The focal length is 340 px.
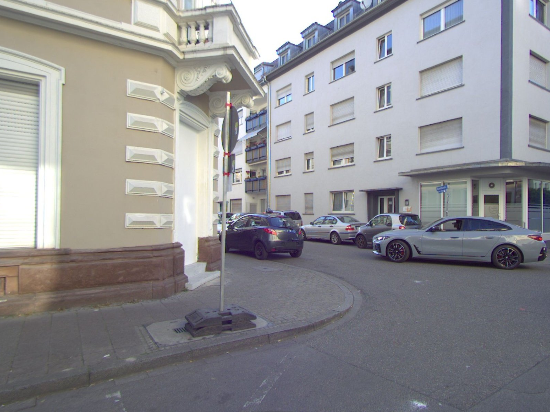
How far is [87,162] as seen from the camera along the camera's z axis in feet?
17.6

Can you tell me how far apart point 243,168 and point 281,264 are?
2283 cm

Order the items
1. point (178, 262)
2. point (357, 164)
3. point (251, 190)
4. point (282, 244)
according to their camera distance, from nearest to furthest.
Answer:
point (178, 262)
point (282, 244)
point (357, 164)
point (251, 190)

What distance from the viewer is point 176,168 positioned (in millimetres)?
7105

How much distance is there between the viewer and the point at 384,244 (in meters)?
10.8

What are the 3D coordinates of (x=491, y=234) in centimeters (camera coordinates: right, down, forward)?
(619, 79, 966)

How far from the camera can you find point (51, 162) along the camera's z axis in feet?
16.7

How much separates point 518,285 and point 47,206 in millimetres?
8813

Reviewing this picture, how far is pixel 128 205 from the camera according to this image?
18.6ft

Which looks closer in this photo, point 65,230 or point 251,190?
point 65,230

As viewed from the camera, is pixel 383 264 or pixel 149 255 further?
pixel 383 264

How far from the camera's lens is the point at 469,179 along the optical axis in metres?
16.2

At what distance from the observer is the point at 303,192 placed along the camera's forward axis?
81.0ft

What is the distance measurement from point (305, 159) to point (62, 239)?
21.6 metres

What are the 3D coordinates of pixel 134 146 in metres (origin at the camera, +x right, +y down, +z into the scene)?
(-2.36, -0.97, 5.71)

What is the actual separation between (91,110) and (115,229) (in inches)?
73.8

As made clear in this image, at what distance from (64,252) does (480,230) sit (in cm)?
1029

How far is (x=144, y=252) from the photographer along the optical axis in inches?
225

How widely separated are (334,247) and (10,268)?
1132cm

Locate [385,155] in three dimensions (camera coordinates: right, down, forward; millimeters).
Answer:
(6086, -2696, 18725)

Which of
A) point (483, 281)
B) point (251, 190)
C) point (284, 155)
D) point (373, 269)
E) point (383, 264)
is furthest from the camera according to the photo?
point (251, 190)

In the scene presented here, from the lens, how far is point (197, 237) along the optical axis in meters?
7.92

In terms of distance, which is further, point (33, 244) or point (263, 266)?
point (263, 266)
